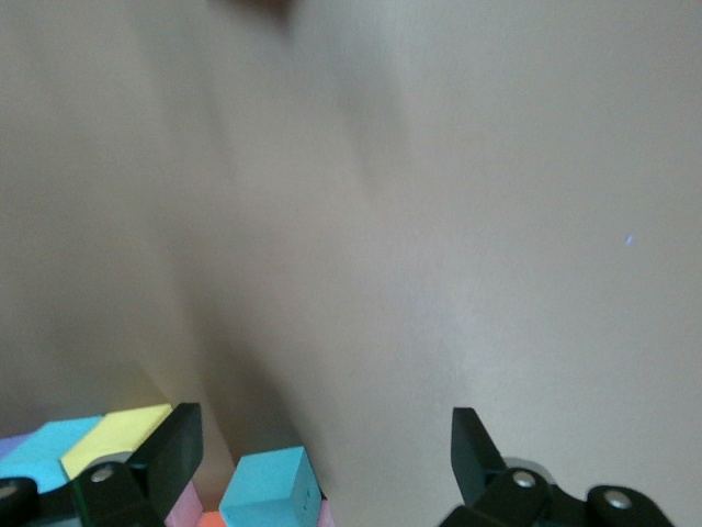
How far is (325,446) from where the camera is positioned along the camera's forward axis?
38.0cm

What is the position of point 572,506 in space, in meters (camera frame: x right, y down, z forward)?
(0.053, 0.058, 0.102)

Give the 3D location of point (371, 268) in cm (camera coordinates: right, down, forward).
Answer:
(1.3, 0.0, 33.3)

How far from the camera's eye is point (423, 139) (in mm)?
304

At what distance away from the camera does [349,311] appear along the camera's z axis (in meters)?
0.343

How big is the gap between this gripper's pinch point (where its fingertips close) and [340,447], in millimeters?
236

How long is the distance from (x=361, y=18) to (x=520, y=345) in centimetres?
27.0

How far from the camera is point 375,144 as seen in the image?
30.7 cm

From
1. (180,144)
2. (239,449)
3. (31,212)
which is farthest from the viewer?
(239,449)

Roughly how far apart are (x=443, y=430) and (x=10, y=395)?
397 mm

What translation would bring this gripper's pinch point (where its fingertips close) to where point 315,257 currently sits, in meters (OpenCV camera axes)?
(-0.020, -0.071, 0.169)

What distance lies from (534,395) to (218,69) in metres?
0.353

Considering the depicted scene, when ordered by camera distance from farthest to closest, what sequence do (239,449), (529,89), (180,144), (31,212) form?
(239,449), (31,212), (180,144), (529,89)

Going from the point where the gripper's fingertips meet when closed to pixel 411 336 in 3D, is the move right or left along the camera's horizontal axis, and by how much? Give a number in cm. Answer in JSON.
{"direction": "right", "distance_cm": 5.7}

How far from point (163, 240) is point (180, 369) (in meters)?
0.114

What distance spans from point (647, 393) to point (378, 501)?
25.0cm

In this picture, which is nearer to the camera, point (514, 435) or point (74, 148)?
point (74, 148)

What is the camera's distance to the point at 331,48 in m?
0.292

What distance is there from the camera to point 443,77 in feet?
0.957

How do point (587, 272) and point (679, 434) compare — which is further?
point (679, 434)

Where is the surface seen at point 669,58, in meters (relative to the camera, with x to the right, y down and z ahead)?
(0.208, -0.138, 0.279)

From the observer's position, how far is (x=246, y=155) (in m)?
0.316

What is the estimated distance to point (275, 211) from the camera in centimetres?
32.5

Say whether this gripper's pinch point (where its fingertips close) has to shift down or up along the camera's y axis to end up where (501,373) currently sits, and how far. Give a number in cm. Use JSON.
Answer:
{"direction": "down", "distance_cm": 2.5}

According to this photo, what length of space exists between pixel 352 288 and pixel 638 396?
0.825 ft

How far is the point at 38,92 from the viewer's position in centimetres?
31.4

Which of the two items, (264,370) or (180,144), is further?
(264,370)
